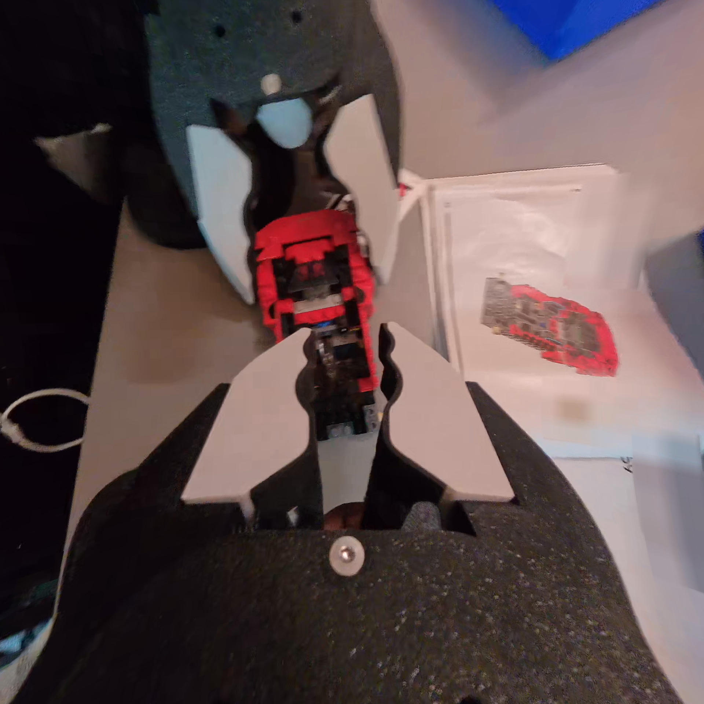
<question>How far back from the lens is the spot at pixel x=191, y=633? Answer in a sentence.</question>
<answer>The depth of the spot at pixel x=191, y=633 is 1.6 in.</answer>
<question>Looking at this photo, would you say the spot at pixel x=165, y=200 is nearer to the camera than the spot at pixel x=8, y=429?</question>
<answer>no</answer>
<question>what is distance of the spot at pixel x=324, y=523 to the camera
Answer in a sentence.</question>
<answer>Seen from the camera, the spot at pixel x=324, y=523 lies at a depth of 6.9 in.</answer>
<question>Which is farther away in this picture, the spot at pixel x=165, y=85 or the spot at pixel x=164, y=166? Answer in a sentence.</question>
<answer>For the spot at pixel x=165, y=85 versus the spot at pixel x=164, y=166, the deeper object is the spot at pixel x=164, y=166.</answer>
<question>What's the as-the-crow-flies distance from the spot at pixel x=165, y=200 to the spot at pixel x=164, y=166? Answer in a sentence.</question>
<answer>From the spot at pixel x=165, y=200 to the spot at pixel x=164, y=166 it is 1.0 in.</answer>
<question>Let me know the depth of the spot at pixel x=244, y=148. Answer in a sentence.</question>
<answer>Measured from the camera, the spot at pixel x=244, y=148 is 5.5 in away.</answer>
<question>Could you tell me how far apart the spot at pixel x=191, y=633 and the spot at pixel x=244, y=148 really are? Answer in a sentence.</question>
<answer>The distance from the spot at pixel x=191, y=633 to the spot at pixel x=244, y=148 is 6.7 in.</answer>
